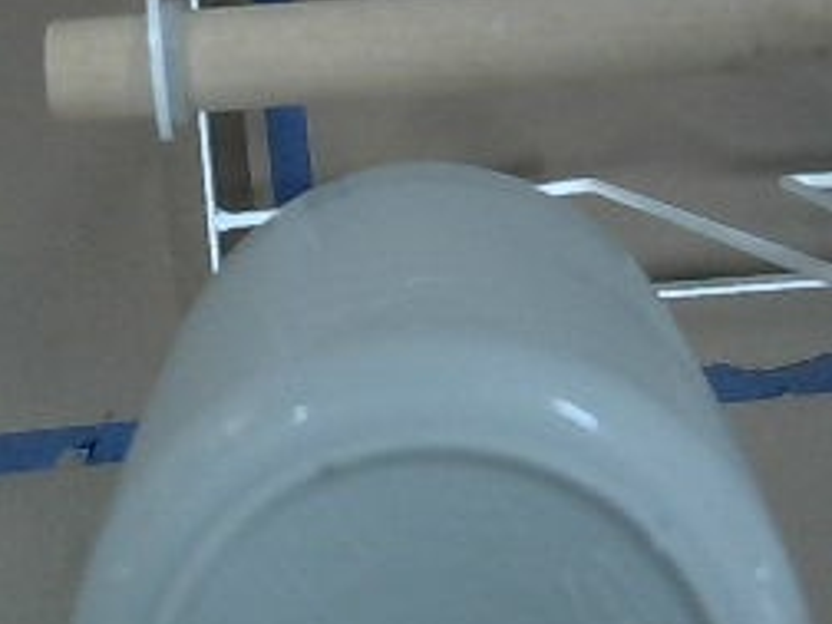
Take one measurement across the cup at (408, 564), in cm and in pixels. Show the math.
Real span ≈ 5.9 cm
Edges: (87, 564), (790, 564)
Span in pixels = 790 − 87 = 703 px
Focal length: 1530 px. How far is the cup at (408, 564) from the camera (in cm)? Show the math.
Depth = focal length × real span / span in pixels = 1530 × 5.9 / 703 = 12.8 cm
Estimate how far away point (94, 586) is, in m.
0.128
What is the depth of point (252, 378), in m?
0.129
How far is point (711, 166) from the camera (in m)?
0.372
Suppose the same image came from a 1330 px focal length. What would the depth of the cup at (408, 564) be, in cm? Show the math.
Depth = focal length × real span / span in pixels = 1330 × 5.9 / 703 = 11.2 cm
